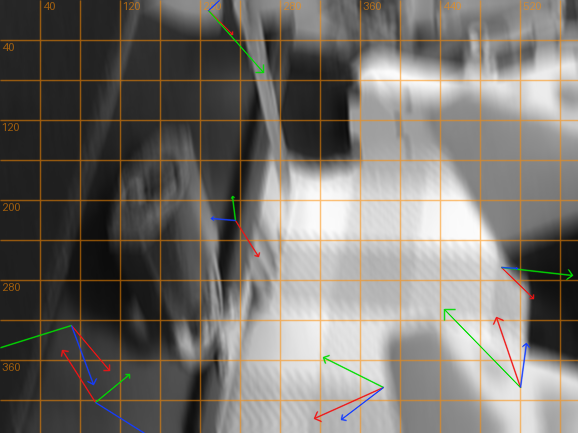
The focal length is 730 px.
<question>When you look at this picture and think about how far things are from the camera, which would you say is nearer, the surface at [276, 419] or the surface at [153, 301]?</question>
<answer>The surface at [153, 301].</answer>
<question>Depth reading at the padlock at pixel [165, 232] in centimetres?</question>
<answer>Around 13.9 centimetres.</answer>
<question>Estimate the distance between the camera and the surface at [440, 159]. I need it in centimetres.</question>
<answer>Around 90.7 centimetres.</answer>
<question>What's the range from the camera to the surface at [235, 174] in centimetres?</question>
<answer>Around 21.2 centimetres.</answer>
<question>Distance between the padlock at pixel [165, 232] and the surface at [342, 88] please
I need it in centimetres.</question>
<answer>Around 40.7 centimetres.</answer>
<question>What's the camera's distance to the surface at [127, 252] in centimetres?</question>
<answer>Around 13.6 centimetres.</answer>
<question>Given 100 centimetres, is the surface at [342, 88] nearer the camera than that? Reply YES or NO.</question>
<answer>YES.</answer>
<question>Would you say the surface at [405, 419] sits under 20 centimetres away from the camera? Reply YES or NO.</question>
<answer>YES.</answer>
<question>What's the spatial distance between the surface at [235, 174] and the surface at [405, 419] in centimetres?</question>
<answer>Around 9.5 centimetres.</answer>
